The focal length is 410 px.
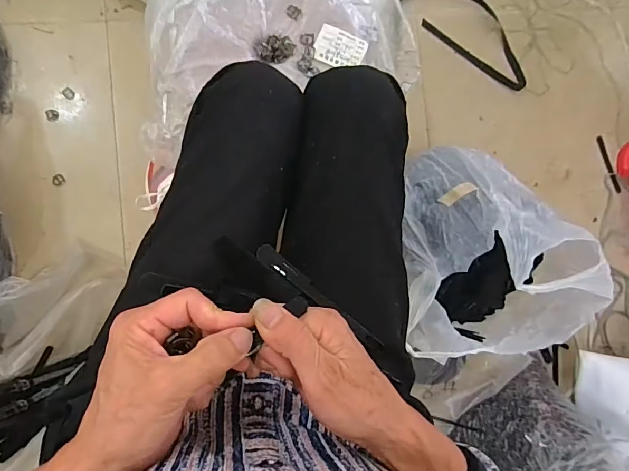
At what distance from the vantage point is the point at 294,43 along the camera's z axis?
621 millimetres

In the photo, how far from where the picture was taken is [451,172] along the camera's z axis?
25.51 inches

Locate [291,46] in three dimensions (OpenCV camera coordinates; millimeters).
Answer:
(-38, -278, 621)

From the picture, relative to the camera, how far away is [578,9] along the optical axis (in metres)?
0.947

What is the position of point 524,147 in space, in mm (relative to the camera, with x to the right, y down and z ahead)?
(425, -177, 886)

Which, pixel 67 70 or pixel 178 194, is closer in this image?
pixel 178 194

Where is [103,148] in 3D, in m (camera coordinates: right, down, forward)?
(-0.393, -0.159, 0.743)

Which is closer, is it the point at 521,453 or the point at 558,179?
the point at 521,453

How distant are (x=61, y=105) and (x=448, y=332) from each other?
0.771 meters

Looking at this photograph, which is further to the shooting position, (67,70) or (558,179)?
(558,179)

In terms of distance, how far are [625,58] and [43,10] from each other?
3.882ft

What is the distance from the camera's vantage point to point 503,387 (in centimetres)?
76.9

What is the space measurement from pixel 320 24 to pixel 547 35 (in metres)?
0.577

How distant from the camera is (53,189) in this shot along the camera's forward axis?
72.3cm

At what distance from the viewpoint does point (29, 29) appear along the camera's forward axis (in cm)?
75.3

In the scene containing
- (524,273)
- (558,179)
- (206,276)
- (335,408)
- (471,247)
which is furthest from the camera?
(558,179)

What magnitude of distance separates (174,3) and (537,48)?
29.42 inches

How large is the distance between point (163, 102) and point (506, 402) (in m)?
0.759

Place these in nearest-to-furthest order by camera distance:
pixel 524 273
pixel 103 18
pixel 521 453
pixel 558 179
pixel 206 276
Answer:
pixel 206 276 < pixel 524 273 < pixel 521 453 < pixel 103 18 < pixel 558 179

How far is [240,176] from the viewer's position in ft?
1.206

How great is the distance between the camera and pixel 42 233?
2.367 feet

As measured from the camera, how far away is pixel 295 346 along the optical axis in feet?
0.739

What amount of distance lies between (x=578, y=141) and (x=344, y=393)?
92.0 cm
